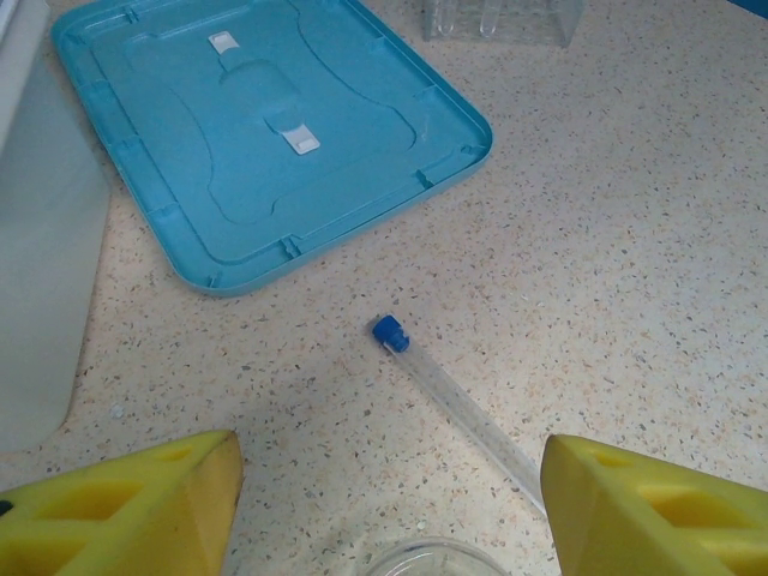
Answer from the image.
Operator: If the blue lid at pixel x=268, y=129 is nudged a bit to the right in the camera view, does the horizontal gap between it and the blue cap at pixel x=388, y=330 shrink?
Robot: yes
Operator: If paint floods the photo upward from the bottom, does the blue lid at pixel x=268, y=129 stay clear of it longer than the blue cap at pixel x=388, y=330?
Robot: yes
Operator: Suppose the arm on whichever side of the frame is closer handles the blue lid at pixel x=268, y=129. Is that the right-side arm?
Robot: no
